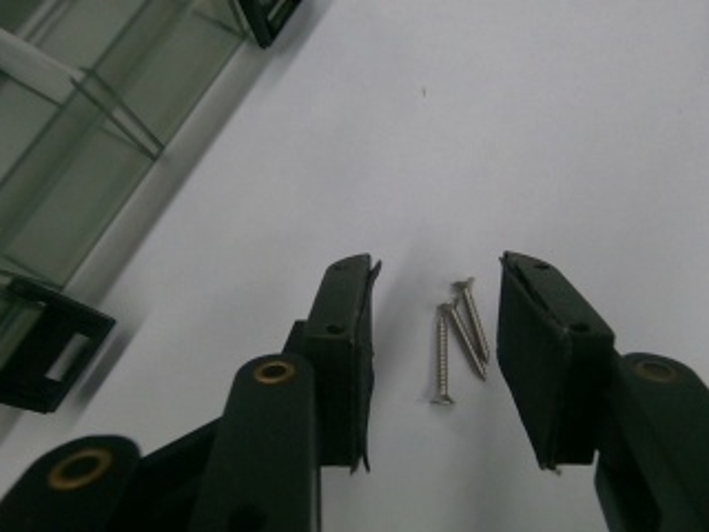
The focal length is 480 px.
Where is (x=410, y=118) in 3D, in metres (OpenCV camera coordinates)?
(0.018, -0.046, 0.149)

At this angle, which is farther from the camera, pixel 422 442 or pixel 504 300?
pixel 422 442

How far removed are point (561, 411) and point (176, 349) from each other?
10.3 cm

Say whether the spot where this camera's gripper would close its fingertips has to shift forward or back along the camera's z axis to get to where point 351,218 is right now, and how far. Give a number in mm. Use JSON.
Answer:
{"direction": "forward", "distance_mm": 30}

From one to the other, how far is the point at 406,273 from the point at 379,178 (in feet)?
0.099

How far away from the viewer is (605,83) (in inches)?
5.87

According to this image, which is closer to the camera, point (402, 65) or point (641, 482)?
point (641, 482)

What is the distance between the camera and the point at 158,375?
5.32 inches

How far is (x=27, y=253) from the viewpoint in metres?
0.117

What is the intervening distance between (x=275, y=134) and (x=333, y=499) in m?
0.106

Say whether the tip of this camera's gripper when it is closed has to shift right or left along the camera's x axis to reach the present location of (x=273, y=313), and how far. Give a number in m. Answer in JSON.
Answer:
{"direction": "left", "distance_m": 0.040}

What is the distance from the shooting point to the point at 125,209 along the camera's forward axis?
14.5 centimetres

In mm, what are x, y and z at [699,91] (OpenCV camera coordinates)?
(112, -56, 147)

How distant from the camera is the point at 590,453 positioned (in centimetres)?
7.6

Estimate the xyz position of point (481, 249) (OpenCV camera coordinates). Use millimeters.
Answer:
(37, -5, 139)

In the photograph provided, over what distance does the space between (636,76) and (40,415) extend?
8.01 inches

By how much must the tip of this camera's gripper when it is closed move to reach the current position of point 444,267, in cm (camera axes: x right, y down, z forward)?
(0.9, -0.7, 2.6)

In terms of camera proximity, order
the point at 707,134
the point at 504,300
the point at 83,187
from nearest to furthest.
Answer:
the point at 504,300 → the point at 83,187 → the point at 707,134

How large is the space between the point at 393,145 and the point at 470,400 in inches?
3.08

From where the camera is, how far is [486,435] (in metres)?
0.128

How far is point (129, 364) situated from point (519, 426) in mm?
108

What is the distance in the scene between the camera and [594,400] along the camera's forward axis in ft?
0.236

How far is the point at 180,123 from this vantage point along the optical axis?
0.148 m

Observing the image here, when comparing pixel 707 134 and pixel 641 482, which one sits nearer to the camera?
pixel 641 482

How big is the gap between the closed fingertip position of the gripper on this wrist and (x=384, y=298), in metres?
0.026

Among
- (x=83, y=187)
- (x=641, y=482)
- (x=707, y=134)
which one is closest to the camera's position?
(x=641, y=482)

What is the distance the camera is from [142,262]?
5.60 inches
